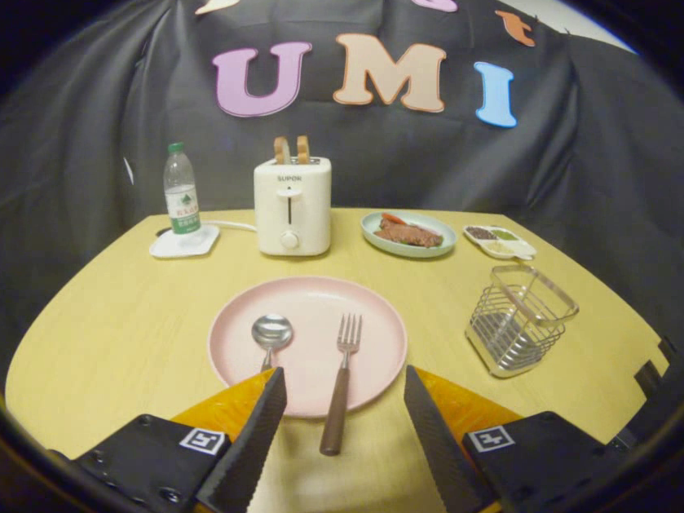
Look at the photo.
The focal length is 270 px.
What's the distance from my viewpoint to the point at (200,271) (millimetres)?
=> 405 millimetres
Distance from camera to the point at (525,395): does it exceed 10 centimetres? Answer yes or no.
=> yes
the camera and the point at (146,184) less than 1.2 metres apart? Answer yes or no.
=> yes
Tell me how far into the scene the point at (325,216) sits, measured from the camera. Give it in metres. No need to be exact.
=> 0.44 metres
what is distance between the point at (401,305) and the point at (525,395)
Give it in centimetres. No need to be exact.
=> 22 centimetres
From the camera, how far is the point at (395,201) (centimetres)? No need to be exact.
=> 84 centimetres
